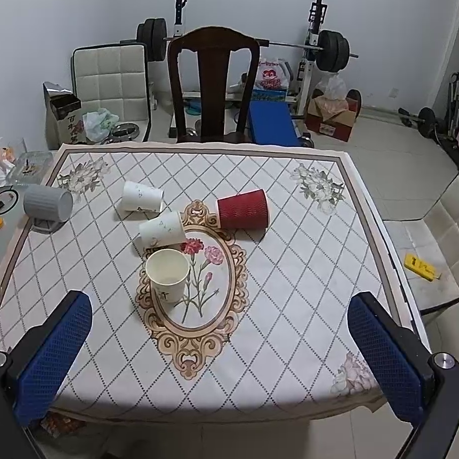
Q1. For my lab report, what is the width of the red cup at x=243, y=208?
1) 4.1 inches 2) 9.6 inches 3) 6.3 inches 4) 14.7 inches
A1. 1) 4.1 inches

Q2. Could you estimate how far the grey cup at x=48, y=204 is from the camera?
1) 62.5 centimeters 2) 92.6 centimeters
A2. 1) 62.5 centimeters

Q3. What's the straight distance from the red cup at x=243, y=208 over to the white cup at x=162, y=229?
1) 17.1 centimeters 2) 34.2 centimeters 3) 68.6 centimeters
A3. 1) 17.1 centimeters

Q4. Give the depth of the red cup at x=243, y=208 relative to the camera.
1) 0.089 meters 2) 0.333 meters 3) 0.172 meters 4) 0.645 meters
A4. 4) 0.645 meters

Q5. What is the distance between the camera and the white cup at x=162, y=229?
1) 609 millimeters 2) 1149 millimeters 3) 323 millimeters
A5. 1) 609 millimeters

